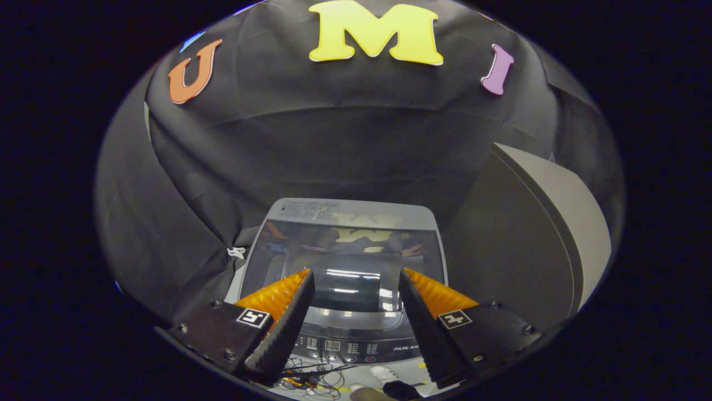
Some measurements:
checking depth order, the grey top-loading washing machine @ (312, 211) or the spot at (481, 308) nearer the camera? spot at (481, 308)
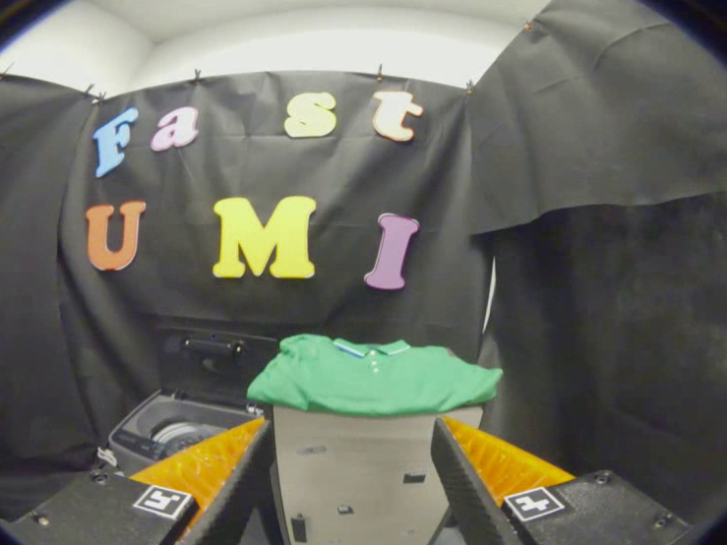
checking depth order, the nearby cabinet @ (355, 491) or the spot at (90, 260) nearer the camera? nearby cabinet @ (355, 491)
